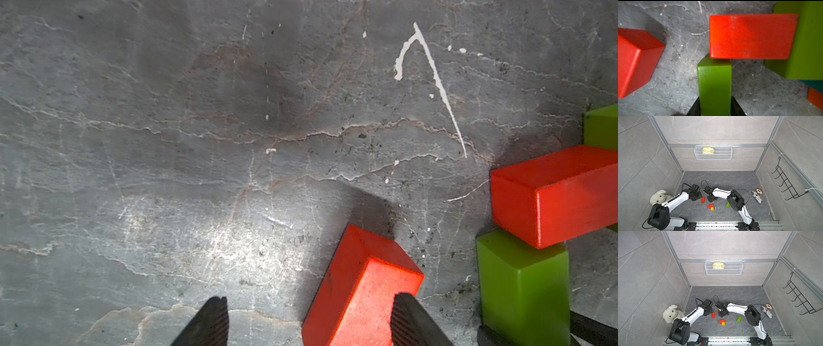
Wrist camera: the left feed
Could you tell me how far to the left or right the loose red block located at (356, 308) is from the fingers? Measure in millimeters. right: 20
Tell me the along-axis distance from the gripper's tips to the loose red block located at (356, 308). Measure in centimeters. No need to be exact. 2
